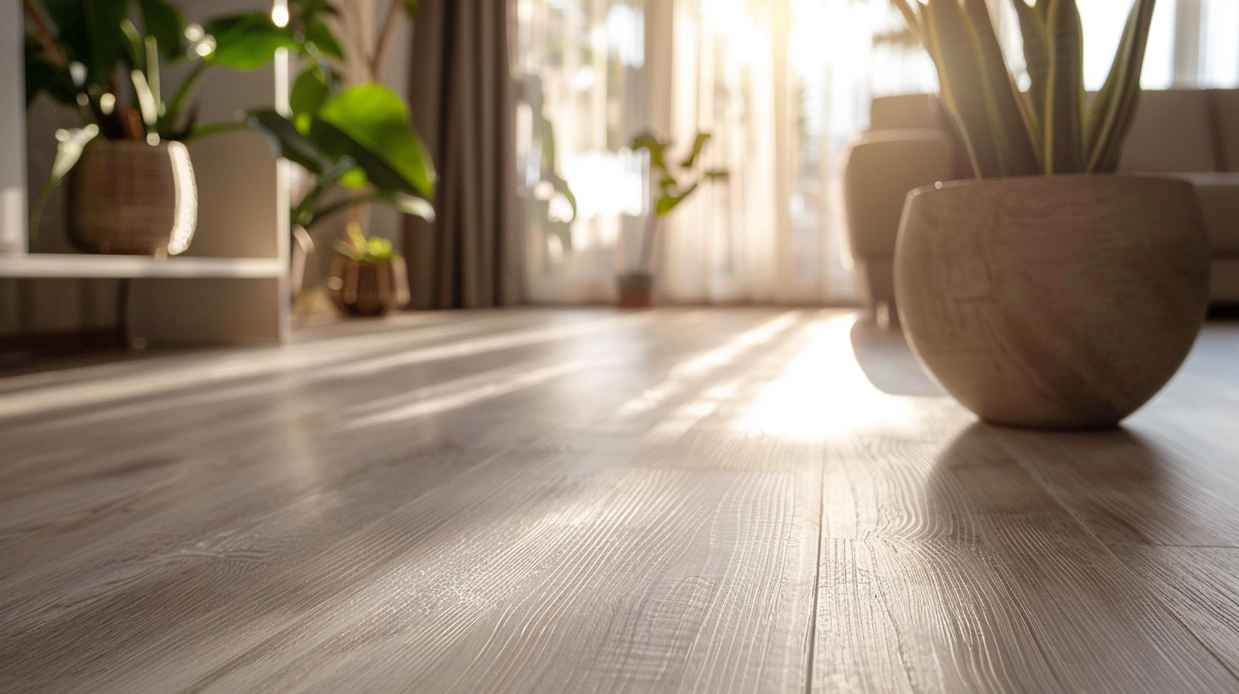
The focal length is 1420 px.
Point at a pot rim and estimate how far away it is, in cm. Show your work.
Position in the image: (1051, 179)
Endpoints: (910, 191), (1190, 181)
Span in the image = √((1190 − 910)² + (191 − 181)²) = 280 px
Actual span ≈ 26.6 cm
Distance from the camera = focal length × actual span / span in the image = 1420 × 26.6 / 280 = 134.9 cm
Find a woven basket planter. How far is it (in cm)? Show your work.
Position in the image: (133, 198)
Endpoints: (70, 197), (197, 198)
Span in the image = √((197 − 70)² + (198 − 197)²) = 127 px
Actual span ≈ 19.7 cm
Distance from the camera = focal length × actual span / span in the image = 1420 × 19.7 / 127 = 220.3 cm
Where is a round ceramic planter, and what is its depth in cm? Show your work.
Position in the image: (1053, 292)
Endpoints: (897, 298), (1207, 287)
Span in the image = √((1207 − 897)² + (298 − 287)²) = 310 px
Actual span ≈ 29.3 cm
Distance from the camera = focal length × actual span / span in the image = 1420 × 29.3 / 310 = 134.2 cm
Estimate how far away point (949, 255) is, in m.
1.378
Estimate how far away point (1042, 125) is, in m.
1.374
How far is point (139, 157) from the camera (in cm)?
220.6
